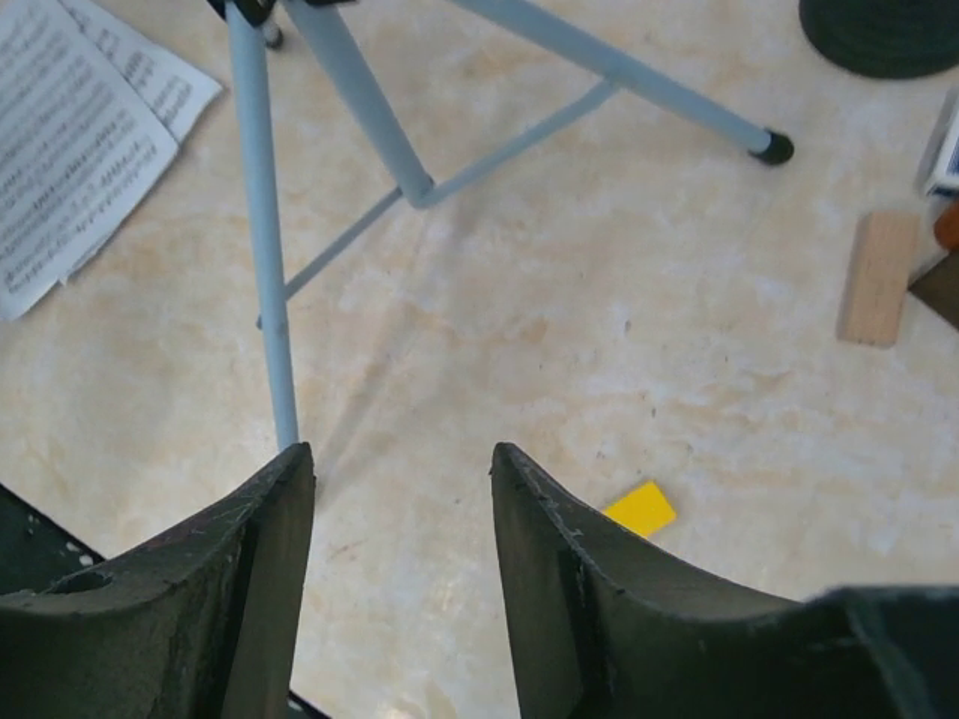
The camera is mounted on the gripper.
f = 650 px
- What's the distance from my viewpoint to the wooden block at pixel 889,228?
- about 14.4 inches
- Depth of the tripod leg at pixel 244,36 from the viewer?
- about 9.2 inches
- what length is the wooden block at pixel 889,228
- about 3.1 inches
